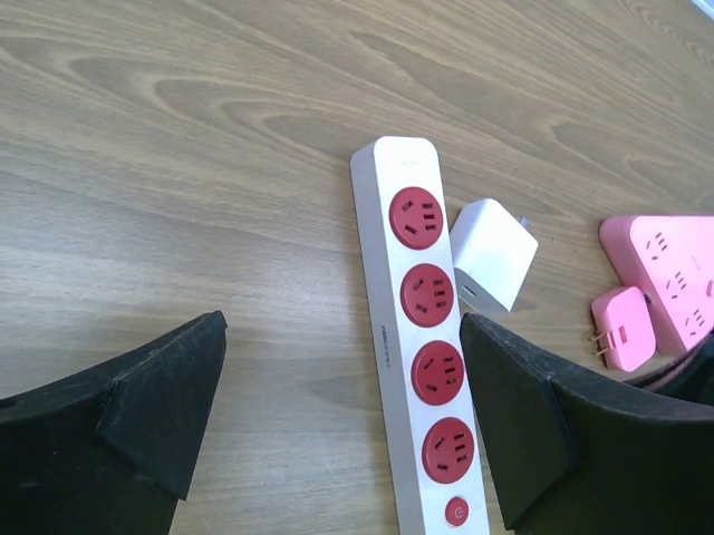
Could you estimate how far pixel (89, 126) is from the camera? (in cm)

20 cm

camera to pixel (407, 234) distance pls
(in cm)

24 cm

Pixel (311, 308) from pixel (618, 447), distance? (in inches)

8 in

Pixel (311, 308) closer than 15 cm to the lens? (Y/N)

N

